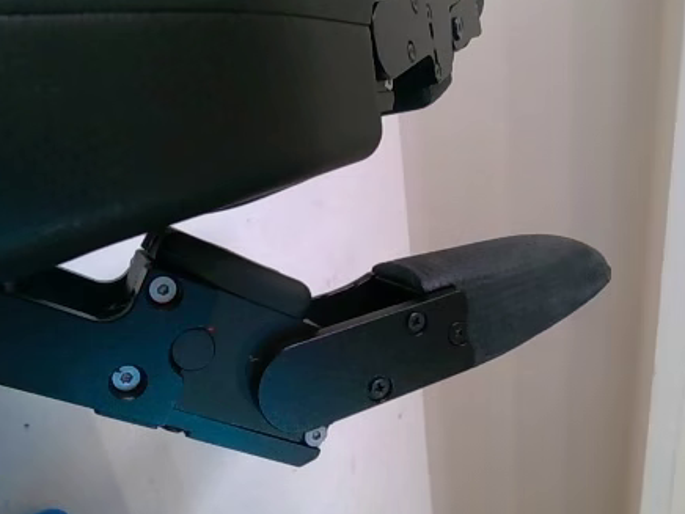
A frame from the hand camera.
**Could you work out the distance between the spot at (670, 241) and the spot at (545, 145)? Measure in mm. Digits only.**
114

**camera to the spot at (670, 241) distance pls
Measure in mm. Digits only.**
447

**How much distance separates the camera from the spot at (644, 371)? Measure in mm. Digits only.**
506

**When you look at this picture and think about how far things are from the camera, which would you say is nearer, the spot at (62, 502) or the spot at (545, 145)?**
spot at (62, 502)

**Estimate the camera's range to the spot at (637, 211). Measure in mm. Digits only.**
472

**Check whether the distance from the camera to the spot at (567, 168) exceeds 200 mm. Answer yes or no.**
yes

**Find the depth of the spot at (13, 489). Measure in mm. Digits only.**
170

